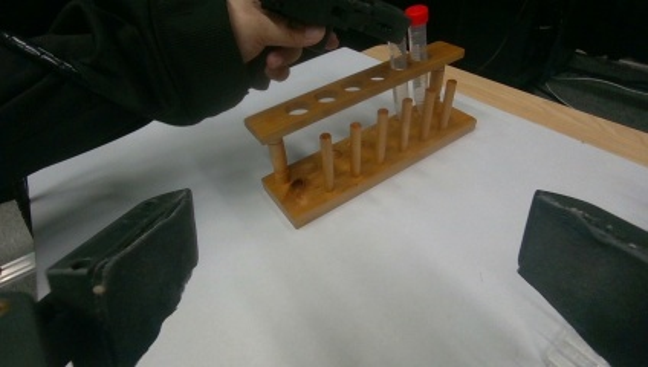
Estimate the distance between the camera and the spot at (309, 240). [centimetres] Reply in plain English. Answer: Relative to the camera, the spot at (309, 240) sits at a depth of 28.7 cm.
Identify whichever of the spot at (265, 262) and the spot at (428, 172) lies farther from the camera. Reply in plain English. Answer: Of the spot at (265, 262) and the spot at (428, 172), the one sitting further away is the spot at (428, 172).
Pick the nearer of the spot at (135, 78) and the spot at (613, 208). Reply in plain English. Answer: Between the spot at (613, 208) and the spot at (135, 78), the nearer to the camera turns out to be the spot at (135, 78).
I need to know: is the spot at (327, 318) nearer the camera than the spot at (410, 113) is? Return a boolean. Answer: true
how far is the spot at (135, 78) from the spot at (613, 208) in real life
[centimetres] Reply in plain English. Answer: The real-world distance between the spot at (613, 208) and the spot at (135, 78) is approximately 39.7 cm.
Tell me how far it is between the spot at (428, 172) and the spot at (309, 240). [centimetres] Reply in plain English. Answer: Going straight from the spot at (428, 172) to the spot at (309, 240) covers 14.3 cm.
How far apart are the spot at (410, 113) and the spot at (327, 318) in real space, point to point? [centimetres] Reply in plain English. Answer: The segment joining the spot at (410, 113) and the spot at (327, 318) has a length of 19.3 cm.
